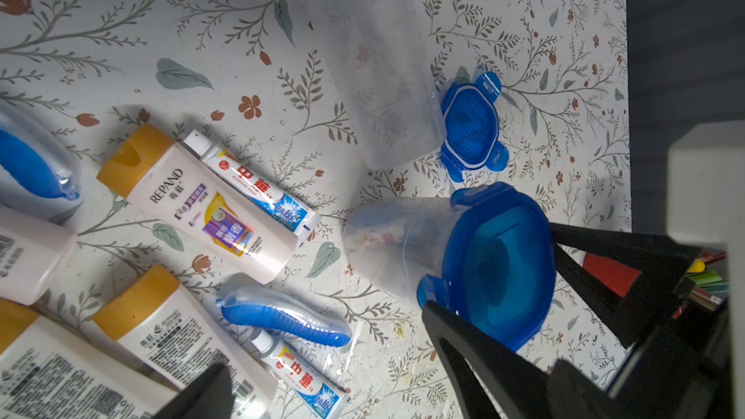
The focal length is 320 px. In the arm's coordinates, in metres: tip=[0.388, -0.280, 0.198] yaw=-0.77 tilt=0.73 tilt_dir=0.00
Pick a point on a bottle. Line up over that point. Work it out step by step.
Bottle: at (153, 173)
Where the gripper would land: (265, 275)
Error right in the picture ≈ -0.064 m
Error up in the picture ≈ 0.065 m
Picture right, in the arm's axes = (cos(yaw), sin(yaw)) = (cos(-0.77), sin(-0.77)) = (0.718, -0.696)
Picture up, in the arm's axes = (-sin(yaw), cos(yaw)) = (0.696, 0.718)
Move = error right × picture right + error up × picture up = -0.064 × (0.718, -0.696) + 0.065 × (0.696, 0.718) = (-0.001, 0.091) m
Target = tip + move = (0.388, -0.280) + (-0.001, 0.091) = (0.387, -0.189) m
Length of the move = √((-0.001)² + 0.091²) = 0.091 m
Lined up before moving (within 0.02 m)? 0.091 ≥ 0.02, so no
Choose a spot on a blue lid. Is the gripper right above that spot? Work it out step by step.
Blue lid: at (494, 285)
Where the gripper would land: (265, 275)
Error right in the picture ≈ 0.089 m
Error up in the picture ≈ 0.007 m (as if seen from straight overhead; perspective puts the point's pixel below the landing spot)
Picture right, in the arm's axes = (cos(yaw), sin(yaw)) = (cos(-0.77), sin(-0.77)) = (0.718, -0.696)
Picture up, in the arm's axes = (-sin(yaw), cos(yaw)) = (0.696, 0.718)
Move = error right × picture right + error up × picture up = 0.089 × (0.718, -0.696) + 0.007 × (0.696, 0.718) = (0.069, -0.057) m
Target = tip + move = (0.388, -0.280) + (0.069, -0.057) = (0.457, -0.337) m
Length of the move = √(0.069² + (-0.057)²) = 0.089 m
Lined up (within 0.02 m)? 0.089 ≥ 0.02, so no
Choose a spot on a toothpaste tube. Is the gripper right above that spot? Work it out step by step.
Toothpaste tube: at (282, 207)
Where the gripper would land: (265, 275)
Error right in the picture ≈ 0.014 m
Error up in the picture ≈ 0.044 m
Picture right, in the arm's axes = (cos(yaw), sin(yaw)) = (cos(-0.77), sin(-0.77)) = (0.718, -0.696)
Picture up, in the arm's axes = (-sin(yaw), cos(yaw)) = (0.696, 0.718)
Move = error right × picture right + error up × picture up = 0.014 × (0.718, -0.696) + 0.044 × (0.696, 0.718) = (0.041, 0.022) m
Target = tip + move = (0.388, -0.280) + (0.041, 0.022) = (0.429, -0.258) m
Length of the move = √(0.041² + 0.022²) = 0.047 m
Lined up (within 0.02 m)? 0.047 ≥ 0.02, so no
